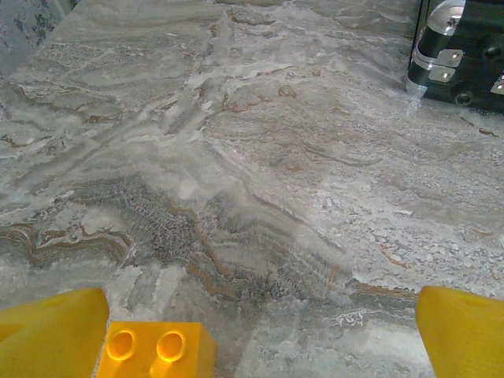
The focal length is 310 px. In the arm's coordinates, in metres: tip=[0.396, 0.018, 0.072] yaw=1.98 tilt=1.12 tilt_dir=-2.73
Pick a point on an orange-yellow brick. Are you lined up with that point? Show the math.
Orange-yellow brick: at (155, 350)
Going straight down, the gripper lands at: (262, 345)
Offset right in the image ≈ -0.034 m
Offset up in the image ≈ -0.009 m
Image right, in the arm's axes = (cos(yaw), sin(yaw)) = (cos(1.98), sin(1.98)) = (-0.398, 0.917)
Image up, in the arm's axes = (-sin(yaw), cos(yaw)) = (-0.917, -0.398)
Move = offset right × image right + offset up × image up = -0.034 × (-0.398, 0.917) + (-0.009) × (-0.917, -0.398) = (0.022, -0.028) m
New position = tip + move = (0.396, 0.018) + (0.022, -0.028) = (0.418, -0.010) m
Distance to move = √(0.022² + (-0.028)²) = 0.036 m
Lined up (within 0.02 m)? 0.036 ≥ 0.02, so no
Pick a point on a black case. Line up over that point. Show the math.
Black case: at (472, 79)
Going straight down, the gripper lands at: (262, 345)
Offset right in the image ≈ 0.137 m
Offset up in the image ≈ 0.148 m
Image right, in the arm's axes = (cos(yaw), sin(yaw)) = (cos(1.98), sin(1.98)) = (-0.398, 0.917)
Image up, in the arm's axes = (-sin(yaw), cos(yaw)) = (-0.917, -0.398)
Move = offset right × image right + offset up × image up = 0.137 × (-0.398, 0.917) + 0.148 × (-0.917, -0.398) = (-0.190, 0.067) m
New position = tip + move = (0.396, 0.018) + (-0.190, 0.067) = (0.206, 0.085) m
Distance to move = √((-0.190)² + 0.067²) = 0.201 m
Lined up before moving (within 0.02 m)? 0.201 ≥ 0.02, so no
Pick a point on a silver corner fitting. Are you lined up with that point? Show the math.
Silver corner fitting: at (446, 17)
Going straight down, the gripper lands at: (262, 345)
Offset right in the image ≈ 0.112 m
Offset up in the image ≈ 0.163 m
Image right, in the arm's axes = (cos(yaw), sin(yaw)) = (cos(1.98), sin(1.98)) = (-0.398, 0.917)
Image up, in the arm's axes = (-sin(yaw), cos(yaw)) = (-0.917, -0.398)
Move = offset right × image right + offset up × image up = 0.112 × (-0.398, 0.917) + 0.163 × (-0.917, -0.398) = (-0.194, 0.038) m
New position = tip + move = (0.396, 0.018) + (-0.194, 0.038) = (0.202, 0.056) m
Distance to move = √((-0.194)² + 0.038²) = 0.198 m
Lined up (within 0.02 m)? 0.198 ≥ 0.02, so no
